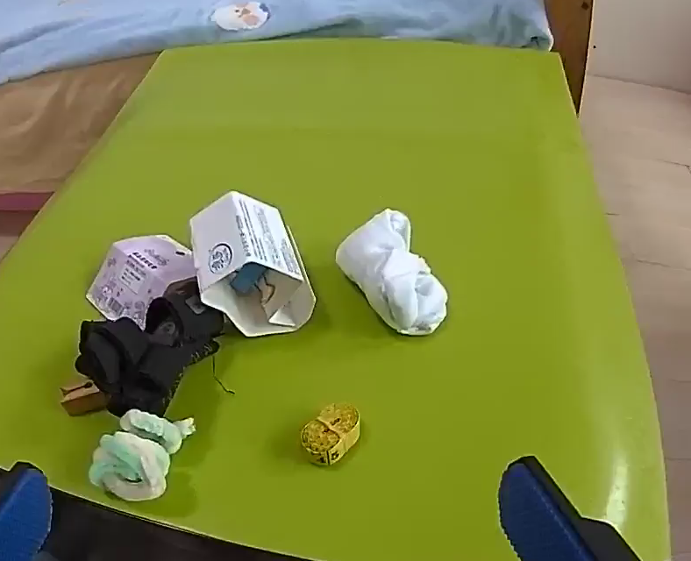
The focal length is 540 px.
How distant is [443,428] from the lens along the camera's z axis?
24.5 cm

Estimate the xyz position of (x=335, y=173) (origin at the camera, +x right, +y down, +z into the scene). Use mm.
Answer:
(-7, -80, 402)

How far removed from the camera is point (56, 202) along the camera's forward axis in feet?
1.331

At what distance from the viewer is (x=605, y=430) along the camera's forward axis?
0.241 metres

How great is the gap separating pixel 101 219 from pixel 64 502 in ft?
0.733

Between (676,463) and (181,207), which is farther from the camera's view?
(676,463)

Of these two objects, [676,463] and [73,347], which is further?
[676,463]

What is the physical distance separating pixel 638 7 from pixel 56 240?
1.685 meters

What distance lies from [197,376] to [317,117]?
0.933ft

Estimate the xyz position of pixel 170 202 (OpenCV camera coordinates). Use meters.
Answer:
(-0.129, -0.059, 0.386)

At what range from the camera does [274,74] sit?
0.549 m

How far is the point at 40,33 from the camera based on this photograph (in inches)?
28.14

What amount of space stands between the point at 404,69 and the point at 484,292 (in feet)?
1.076

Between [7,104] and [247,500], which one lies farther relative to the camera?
[7,104]

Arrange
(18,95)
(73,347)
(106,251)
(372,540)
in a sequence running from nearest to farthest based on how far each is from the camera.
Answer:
1. (372,540)
2. (73,347)
3. (106,251)
4. (18,95)

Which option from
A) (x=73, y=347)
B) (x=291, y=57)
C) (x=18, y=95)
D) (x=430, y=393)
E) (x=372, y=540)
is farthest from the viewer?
(x=18, y=95)

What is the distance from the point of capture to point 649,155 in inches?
45.46

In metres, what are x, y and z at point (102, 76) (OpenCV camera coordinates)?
(-0.355, -0.314, 0.712)

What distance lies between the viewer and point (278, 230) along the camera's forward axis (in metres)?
0.295

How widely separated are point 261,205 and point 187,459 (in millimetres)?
148

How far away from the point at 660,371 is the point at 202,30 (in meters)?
0.820

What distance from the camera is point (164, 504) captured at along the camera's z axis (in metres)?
0.218

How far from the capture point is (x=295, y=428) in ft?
0.810
